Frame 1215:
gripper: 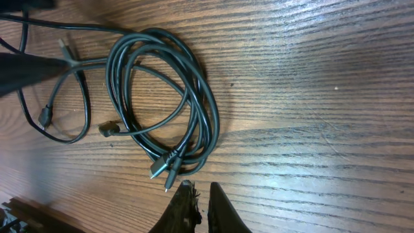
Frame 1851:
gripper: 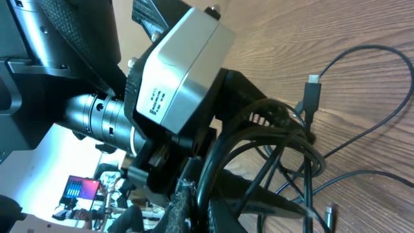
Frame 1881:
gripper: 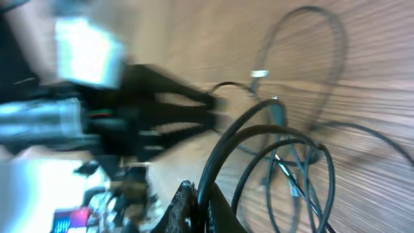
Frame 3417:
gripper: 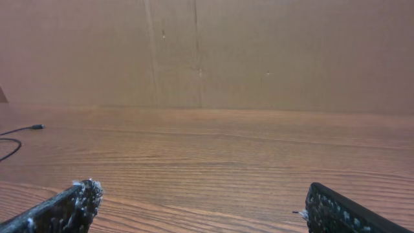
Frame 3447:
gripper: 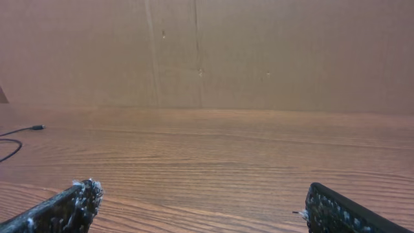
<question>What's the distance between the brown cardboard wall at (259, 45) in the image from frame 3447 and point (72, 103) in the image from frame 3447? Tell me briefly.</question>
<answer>That's roughly 27.3 in.</answer>
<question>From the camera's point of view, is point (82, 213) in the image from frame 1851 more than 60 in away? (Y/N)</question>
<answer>Y</answer>
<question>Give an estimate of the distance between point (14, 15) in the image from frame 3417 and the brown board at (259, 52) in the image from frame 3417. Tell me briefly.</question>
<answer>~31.2 in</answer>
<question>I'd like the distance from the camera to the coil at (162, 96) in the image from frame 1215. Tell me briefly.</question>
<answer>The coil at (162, 96) in the image from frame 1215 sits about 7.0 in away.</answer>
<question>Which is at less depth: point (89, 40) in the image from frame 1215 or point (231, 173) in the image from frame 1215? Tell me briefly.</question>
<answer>Point (231, 173) in the image from frame 1215 is the nearer one.</answer>
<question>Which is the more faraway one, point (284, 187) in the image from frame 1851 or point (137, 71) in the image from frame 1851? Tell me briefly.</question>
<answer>I'd go with point (284, 187) in the image from frame 1851.</answer>
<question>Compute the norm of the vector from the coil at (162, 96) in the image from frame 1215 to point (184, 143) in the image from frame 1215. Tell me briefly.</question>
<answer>Best guess: 1.7 in.</answer>
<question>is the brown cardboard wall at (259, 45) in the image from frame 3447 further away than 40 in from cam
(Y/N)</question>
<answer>N</answer>
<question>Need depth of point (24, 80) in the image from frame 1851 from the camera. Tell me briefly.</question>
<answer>It's 5.7 in away.</answer>
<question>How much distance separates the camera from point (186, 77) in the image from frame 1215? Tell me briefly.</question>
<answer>Depth: 5.9 in.</answer>
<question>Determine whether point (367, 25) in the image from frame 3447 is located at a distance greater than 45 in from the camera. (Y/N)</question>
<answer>N</answer>
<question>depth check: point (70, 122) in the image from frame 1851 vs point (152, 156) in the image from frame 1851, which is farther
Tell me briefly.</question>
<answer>Probably point (70, 122) in the image from frame 1851.</answer>
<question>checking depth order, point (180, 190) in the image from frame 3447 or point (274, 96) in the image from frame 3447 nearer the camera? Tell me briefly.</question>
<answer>Point (180, 190) in the image from frame 3447 is closest.</answer>
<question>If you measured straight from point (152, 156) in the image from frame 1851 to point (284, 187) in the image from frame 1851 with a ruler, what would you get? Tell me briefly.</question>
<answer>About 11.1 in.</answer>
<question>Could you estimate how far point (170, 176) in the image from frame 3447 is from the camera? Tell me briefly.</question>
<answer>Maybe 15.1 in.</answer>
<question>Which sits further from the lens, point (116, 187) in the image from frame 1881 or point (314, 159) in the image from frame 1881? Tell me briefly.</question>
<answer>It's point (116, 187) in the image from frame 1881.</answer>
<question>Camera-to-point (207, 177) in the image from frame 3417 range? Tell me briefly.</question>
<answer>Somewhere near 14.7 in.</answer>
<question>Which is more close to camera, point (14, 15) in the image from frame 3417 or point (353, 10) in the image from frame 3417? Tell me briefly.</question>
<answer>Point (353, 10) in the image from frame 3417, by the look of it.</answer>
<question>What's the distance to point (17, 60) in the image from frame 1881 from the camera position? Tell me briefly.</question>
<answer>That's 6.0 in.</answer>
